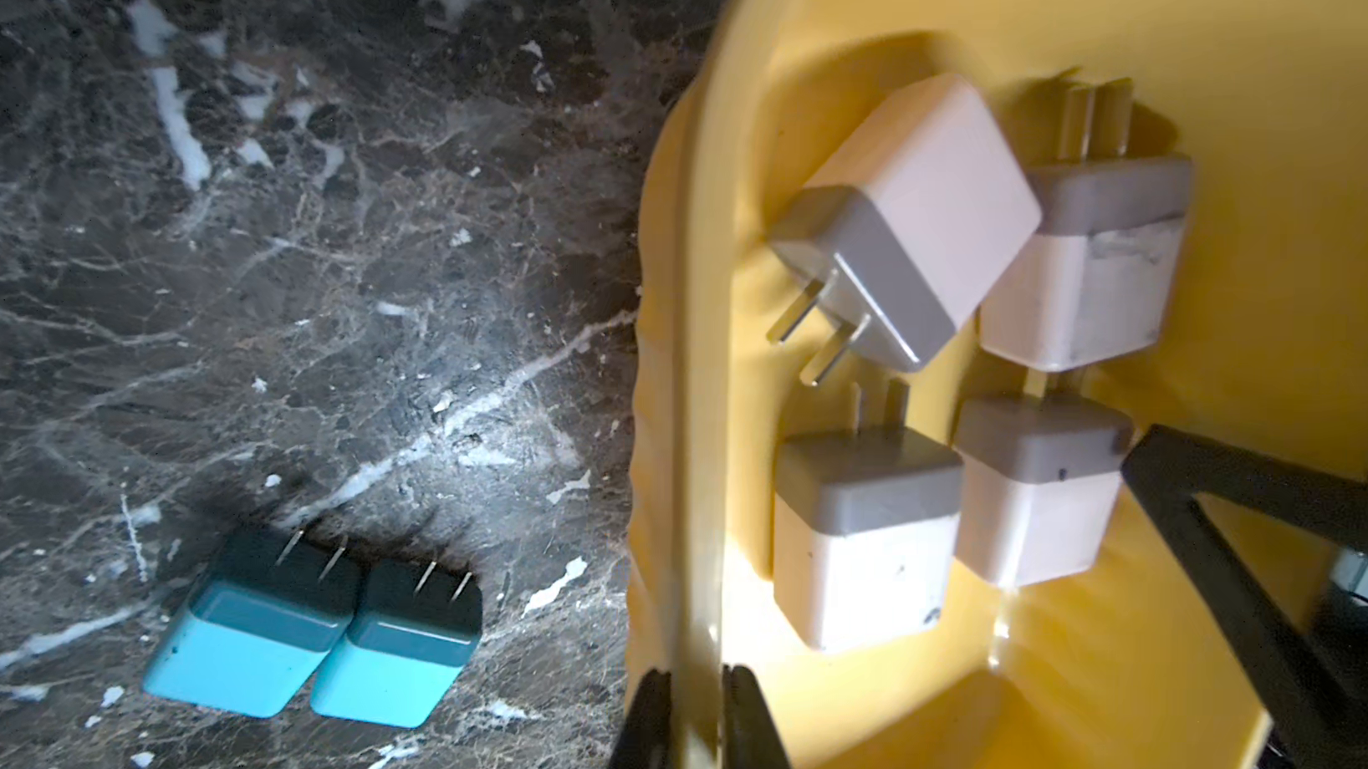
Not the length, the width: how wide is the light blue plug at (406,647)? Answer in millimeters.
I'd say 39 mm.

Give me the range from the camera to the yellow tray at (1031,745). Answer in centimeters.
Depth: 19 cm.

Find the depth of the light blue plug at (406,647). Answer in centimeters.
Its depth is about 18 cm.

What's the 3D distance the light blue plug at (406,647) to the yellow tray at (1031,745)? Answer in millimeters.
Around 208 mm.

